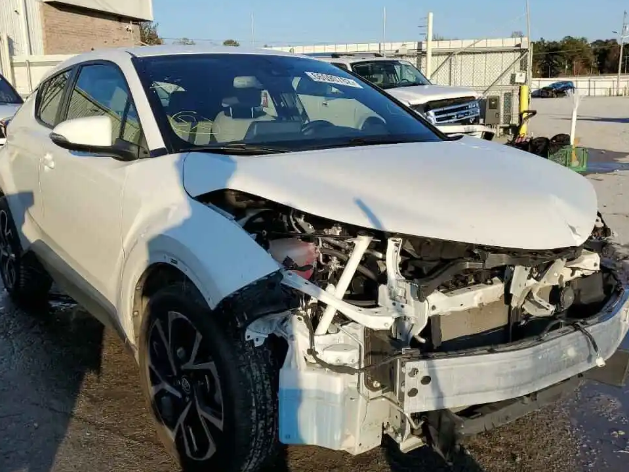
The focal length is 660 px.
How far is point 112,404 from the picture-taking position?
3639mm

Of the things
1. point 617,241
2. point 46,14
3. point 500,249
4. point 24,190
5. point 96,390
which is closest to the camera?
point 500,249

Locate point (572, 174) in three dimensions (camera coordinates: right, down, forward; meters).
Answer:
(1.30, -0.31, 3.35)

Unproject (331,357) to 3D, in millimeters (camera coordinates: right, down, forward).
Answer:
(61, 439, 2398)

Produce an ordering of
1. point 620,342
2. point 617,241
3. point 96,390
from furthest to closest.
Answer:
1. point 617,241
2. point 96,390
3. point 620,342

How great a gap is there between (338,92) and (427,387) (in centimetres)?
212

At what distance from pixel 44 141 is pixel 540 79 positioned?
255 ft

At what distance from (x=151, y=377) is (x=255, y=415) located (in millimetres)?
718

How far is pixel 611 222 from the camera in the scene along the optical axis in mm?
7675

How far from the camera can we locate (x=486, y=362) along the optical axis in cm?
243

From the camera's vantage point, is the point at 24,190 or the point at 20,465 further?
the point at 24,190

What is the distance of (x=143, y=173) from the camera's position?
3.01 meters

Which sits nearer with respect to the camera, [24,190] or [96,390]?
[96,390]

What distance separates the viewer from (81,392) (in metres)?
3.76

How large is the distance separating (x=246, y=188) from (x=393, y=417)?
1052 mm

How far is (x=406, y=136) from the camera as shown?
354cm

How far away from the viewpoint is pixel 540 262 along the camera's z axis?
2.64 m

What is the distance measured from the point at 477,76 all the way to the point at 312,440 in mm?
16585

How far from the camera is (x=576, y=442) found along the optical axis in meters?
3.37

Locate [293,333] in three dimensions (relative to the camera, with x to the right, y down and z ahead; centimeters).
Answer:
(-8, 36, 246)

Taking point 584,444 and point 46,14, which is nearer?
point 584,444

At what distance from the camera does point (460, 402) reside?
7.85 ft

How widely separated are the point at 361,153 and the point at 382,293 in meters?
0.79
